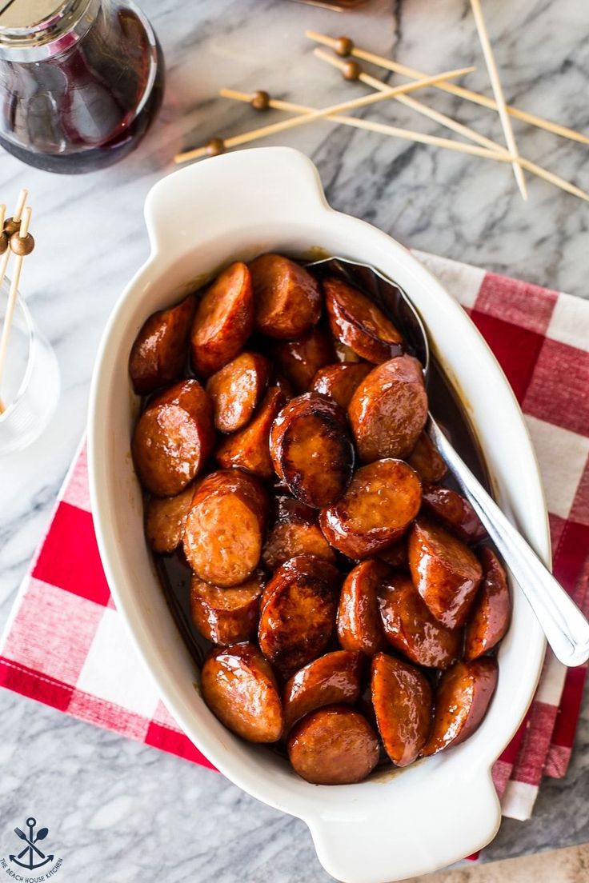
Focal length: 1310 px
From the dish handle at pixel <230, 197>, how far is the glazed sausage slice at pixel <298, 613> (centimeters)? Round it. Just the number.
15
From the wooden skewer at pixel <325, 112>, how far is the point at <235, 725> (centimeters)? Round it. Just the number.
24
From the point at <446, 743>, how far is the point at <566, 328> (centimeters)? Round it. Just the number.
17
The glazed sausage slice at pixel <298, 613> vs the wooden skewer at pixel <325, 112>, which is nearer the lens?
glazed sausage slice
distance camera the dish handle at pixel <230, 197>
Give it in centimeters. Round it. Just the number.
46
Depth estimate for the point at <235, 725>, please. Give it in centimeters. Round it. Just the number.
46
